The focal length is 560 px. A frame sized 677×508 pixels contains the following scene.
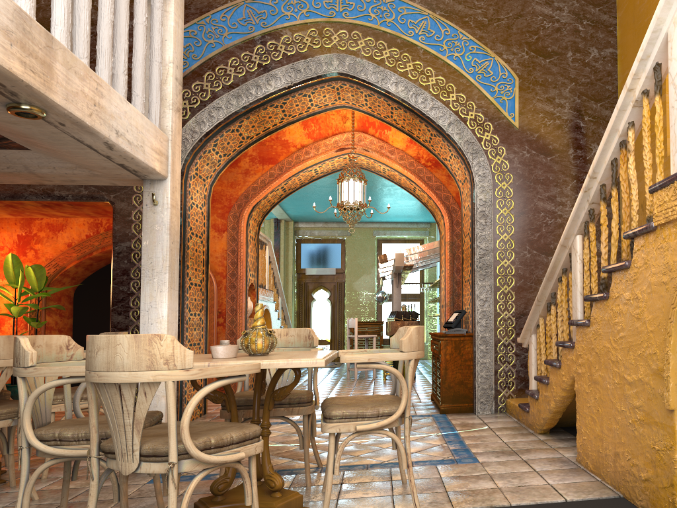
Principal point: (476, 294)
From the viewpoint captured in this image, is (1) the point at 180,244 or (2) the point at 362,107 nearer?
(1) the point at 180,244

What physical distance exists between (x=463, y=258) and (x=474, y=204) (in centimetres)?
106

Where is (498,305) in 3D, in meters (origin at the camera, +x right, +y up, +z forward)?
(0.33, -0.15, 7.41)

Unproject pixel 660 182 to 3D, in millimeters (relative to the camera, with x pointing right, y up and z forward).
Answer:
(1054, 639, 3228)

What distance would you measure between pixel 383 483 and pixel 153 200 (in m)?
3.08

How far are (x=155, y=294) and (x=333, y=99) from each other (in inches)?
166

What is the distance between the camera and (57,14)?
3287 mm

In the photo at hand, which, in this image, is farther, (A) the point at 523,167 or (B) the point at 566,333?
(A) the point at 523,167

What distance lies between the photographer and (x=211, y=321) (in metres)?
9.80

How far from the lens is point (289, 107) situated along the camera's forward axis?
7598 mm

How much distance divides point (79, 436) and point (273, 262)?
409 inches

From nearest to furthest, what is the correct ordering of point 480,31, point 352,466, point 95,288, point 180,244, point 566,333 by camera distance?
point 352,466 < point 566,333 < point 180,244 < point 480,31 < point 95,288

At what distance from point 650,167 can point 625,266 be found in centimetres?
65

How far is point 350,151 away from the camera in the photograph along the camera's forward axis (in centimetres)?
947

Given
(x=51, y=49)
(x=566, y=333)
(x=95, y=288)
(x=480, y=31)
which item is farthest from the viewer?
(x=95, y=288)

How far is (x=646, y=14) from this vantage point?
7.00m

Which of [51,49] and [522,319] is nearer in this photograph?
[51,49]

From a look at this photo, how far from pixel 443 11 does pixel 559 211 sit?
10.2ft

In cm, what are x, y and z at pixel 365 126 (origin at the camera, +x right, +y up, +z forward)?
(-202, 304, 1020)

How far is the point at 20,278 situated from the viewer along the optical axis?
8.90 meters

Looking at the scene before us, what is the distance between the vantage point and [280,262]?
1702 cm

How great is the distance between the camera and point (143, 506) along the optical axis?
3789 mm

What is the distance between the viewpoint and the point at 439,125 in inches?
291
